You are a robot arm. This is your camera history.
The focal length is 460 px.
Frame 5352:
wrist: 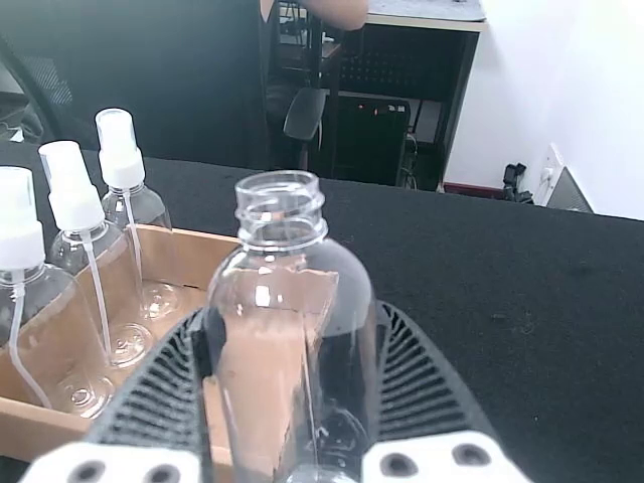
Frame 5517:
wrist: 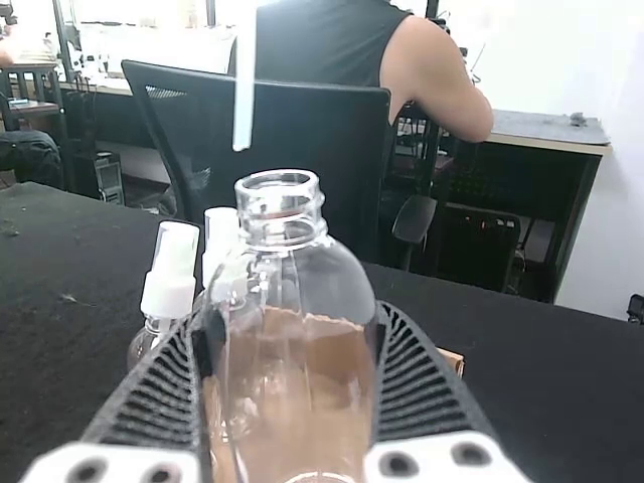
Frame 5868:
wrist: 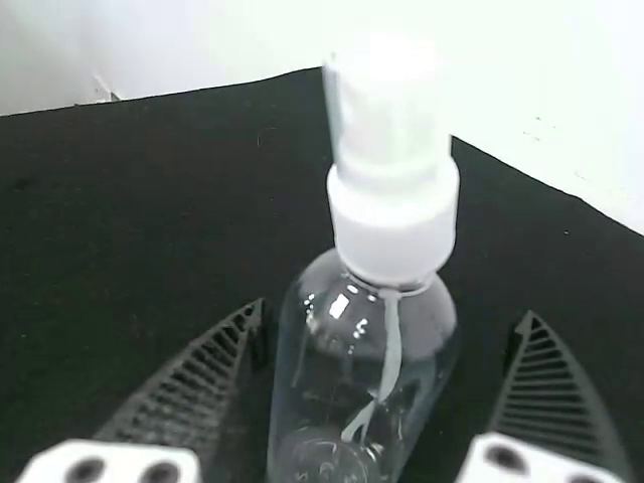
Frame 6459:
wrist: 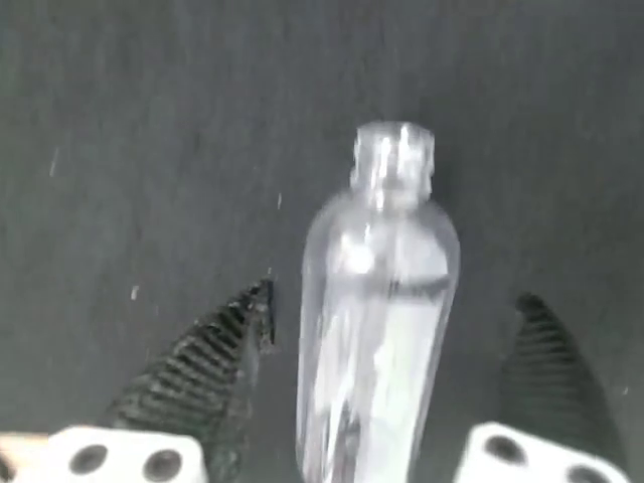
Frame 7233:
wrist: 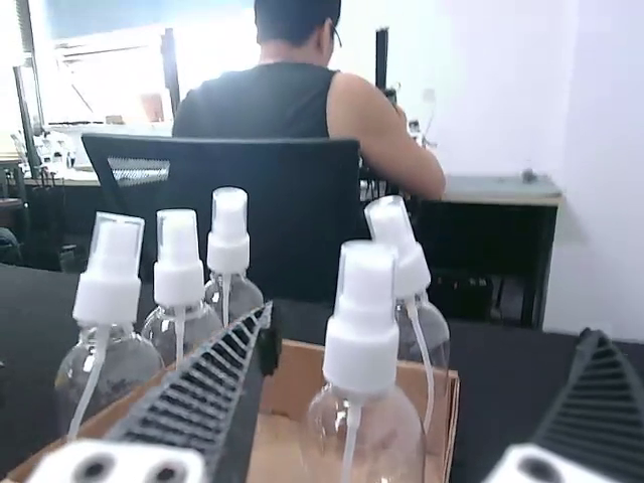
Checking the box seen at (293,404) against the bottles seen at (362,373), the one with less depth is the bottles.
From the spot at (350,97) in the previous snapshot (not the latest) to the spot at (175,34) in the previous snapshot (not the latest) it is 0.049m.
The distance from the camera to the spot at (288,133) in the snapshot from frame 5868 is 0.348m.
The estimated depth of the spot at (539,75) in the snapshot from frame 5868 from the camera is 0.339m.
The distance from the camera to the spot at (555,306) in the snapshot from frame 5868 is 0.239m.
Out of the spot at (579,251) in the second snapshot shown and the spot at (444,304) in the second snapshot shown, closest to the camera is the spot at (444,304) in the second snapshot shown.
